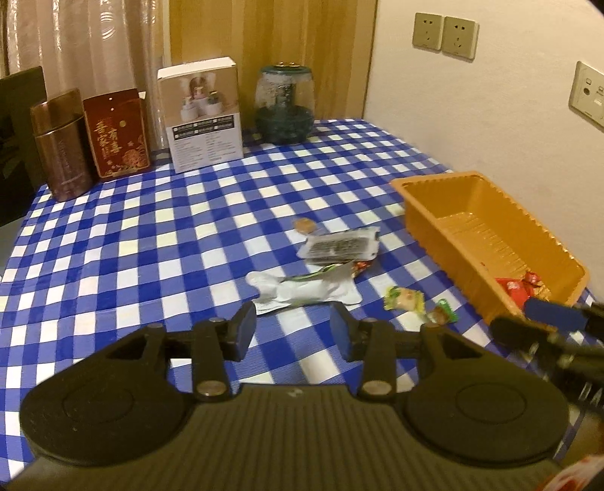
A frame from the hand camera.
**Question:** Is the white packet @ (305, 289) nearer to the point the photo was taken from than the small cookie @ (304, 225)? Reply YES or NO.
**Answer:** YES

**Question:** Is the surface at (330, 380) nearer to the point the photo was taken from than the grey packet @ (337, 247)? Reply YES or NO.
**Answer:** YES

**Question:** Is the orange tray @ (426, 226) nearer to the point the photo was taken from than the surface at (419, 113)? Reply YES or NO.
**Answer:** YES

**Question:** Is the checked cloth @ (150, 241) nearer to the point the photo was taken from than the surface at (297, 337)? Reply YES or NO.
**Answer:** NO

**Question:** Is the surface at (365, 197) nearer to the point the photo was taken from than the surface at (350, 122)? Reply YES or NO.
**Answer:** YES

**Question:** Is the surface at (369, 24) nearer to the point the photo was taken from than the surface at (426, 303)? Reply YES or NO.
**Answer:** NO

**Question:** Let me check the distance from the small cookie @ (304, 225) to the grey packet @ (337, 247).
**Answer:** The distance is about 7.4 cm.

